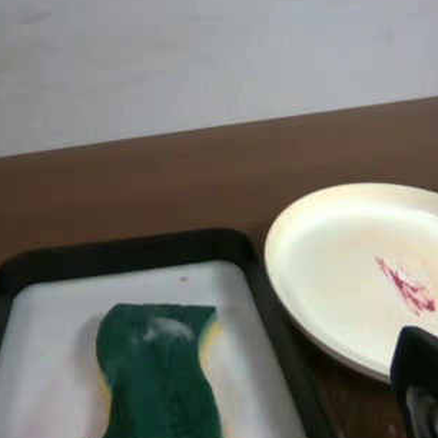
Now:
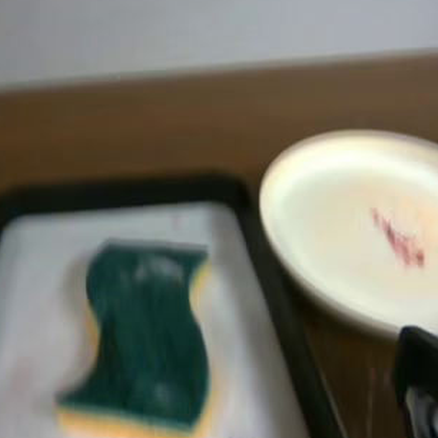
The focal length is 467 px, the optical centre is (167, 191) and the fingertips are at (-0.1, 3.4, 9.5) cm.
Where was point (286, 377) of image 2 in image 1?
out of view
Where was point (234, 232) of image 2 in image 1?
[241, 290]
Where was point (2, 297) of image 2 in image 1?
[13, 366]
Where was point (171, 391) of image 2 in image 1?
out of view
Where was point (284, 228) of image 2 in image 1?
[290, 281]
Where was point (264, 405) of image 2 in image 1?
out of view
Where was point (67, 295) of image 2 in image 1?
[78, 361]
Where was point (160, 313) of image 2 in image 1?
[170, 373]
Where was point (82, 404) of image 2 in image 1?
out of view
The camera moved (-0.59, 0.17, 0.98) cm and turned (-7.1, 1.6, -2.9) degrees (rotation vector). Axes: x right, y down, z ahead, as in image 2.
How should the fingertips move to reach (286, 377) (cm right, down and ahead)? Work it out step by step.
In image 1: out of view, so can't triangulate
Estimated depth ≈ 24.7 cm
Right of the camera = (x − centre x) × depth ÷ focal length = (286 − 167) × 24.7 ÷ 467 = 6.3 cm
Down from the camera = (y − centre y) × depth ÷ focal length = (377 − 191) × 24.7 ÷ 467 = 9.8 cm
Offset = (right, down, depth) − fingertips = (6.3, 9.8, 24.7) − (-0.1, 3.4, 9.5) = (6.4, 6.4, 15.2) cm
Is that point where the fingertips would close? no
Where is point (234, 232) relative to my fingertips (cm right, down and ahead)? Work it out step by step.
In image 1: (241, 290)
Lens distortion: small, but the point shifts too little to triangulate reliably
Estimated depth ≈ 33.9 cm
Right of the camera = (x − centre x) × depth ÷ focal length = (234 − 167) × 33.9 ÷ 467 = 4.9 cm
Down from the camera = (y − centre y) × depth ÷ focal length = (232 − 191) × 33.9 ÷ 467 = 3.0 cm
Offset = (right, down, depth) − fingertips = (4.9, 3.0, 33.9) − (-0.1, 3.4, 9.5) = (5.0, -0.4, 24.4) cm
Is that point where the fingertips would close? no
